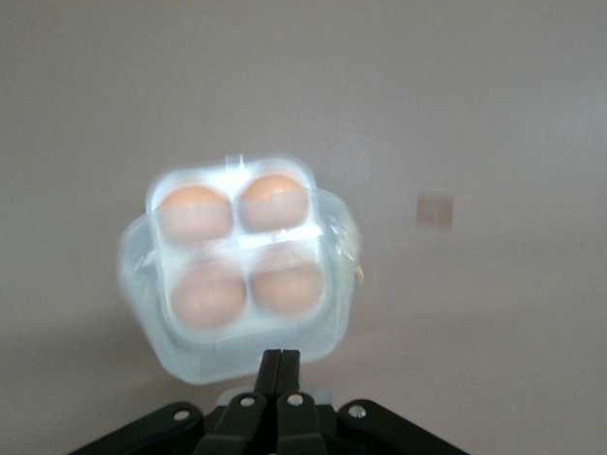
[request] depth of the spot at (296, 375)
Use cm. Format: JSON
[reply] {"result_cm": 13.9}
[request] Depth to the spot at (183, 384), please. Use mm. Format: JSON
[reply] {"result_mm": 246}
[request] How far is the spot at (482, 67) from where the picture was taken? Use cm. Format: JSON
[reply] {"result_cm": 29.3}
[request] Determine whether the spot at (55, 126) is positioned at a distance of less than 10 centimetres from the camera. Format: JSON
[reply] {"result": false}
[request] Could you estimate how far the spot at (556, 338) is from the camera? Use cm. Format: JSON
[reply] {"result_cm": 29.6}
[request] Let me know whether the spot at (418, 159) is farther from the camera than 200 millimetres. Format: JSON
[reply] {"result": true}
